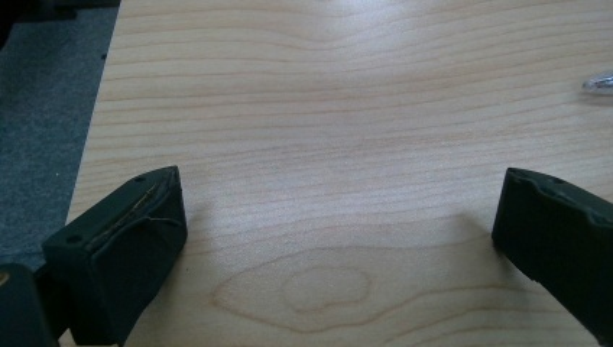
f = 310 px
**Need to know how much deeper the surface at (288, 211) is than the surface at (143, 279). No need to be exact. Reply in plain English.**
Approximately 3 cm.

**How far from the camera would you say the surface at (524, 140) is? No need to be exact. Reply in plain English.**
I'd say 11 cm.

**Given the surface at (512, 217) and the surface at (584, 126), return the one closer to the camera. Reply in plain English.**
The surface at (512, 217), I think.

